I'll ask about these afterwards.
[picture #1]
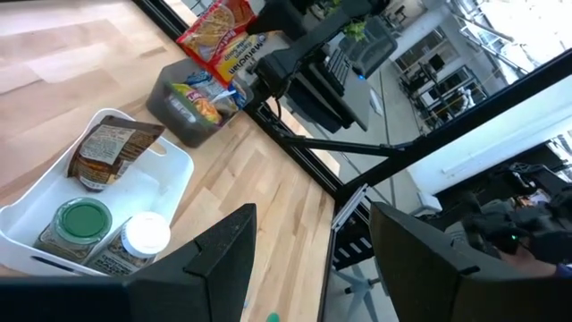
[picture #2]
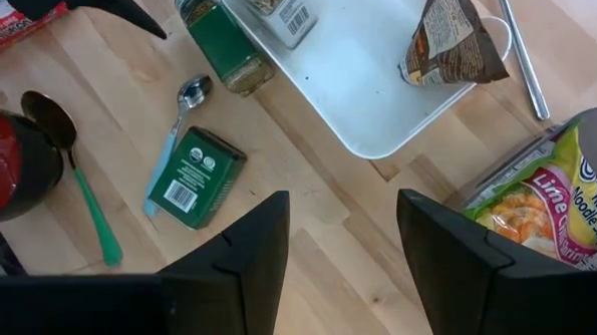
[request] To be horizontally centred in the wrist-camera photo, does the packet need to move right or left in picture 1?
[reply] Right.
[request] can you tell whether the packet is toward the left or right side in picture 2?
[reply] Right.
